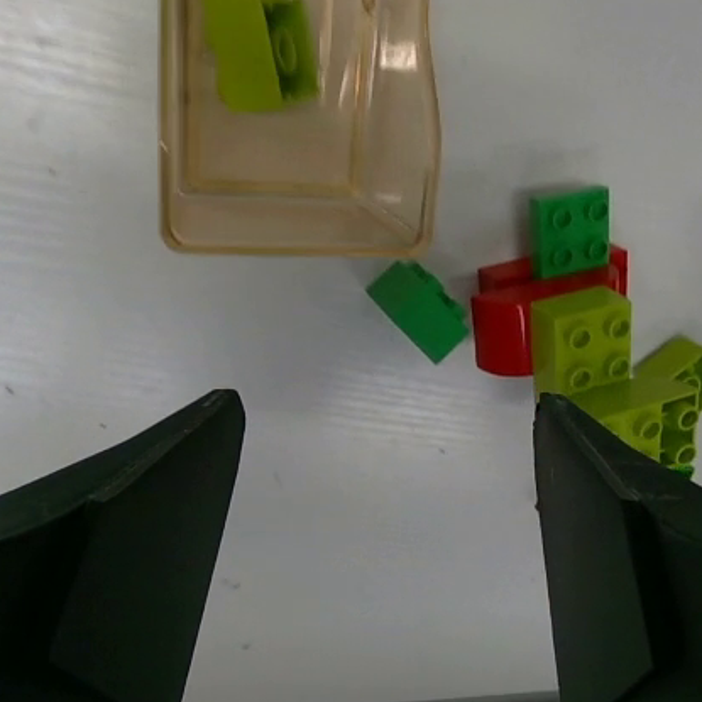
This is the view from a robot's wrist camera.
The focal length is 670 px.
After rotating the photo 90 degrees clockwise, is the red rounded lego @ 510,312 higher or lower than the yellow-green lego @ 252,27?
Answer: Lower.
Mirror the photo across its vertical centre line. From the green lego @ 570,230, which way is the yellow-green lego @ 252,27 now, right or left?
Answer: Right.
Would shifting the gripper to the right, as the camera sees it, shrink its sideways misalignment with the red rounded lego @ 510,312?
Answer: Yes.
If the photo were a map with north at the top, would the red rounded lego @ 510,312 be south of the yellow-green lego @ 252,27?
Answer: Yes.
